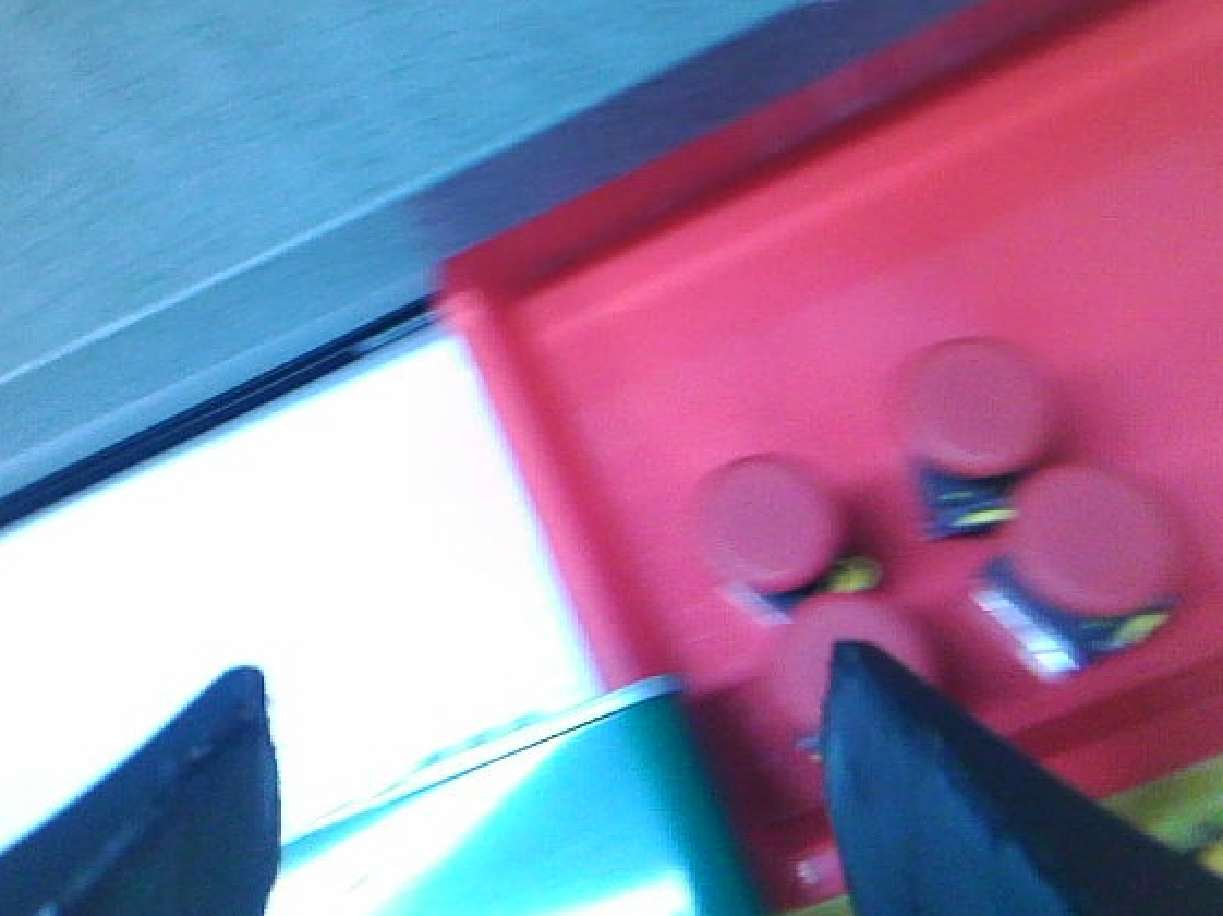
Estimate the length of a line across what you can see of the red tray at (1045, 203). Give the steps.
Physical size ≈ 23.2 cm
Edges: (843, 136), (1097, 793)
Apparent size = √((1097 − 843)² + (793 − 136)²) = 704 px
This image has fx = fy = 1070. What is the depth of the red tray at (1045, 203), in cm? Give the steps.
Distance = focal length × physical size ÷ apparent size = 1070 × 23.2 ÷ 704 = 35.3 cm
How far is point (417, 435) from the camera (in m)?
0.409
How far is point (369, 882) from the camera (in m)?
0.286
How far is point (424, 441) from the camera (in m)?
0.407
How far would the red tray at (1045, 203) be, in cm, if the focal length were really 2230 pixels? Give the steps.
Distance = focal length × physical size ÷ apparent size = 2230 × 23.2 ÷ 704 = 73.5 cm
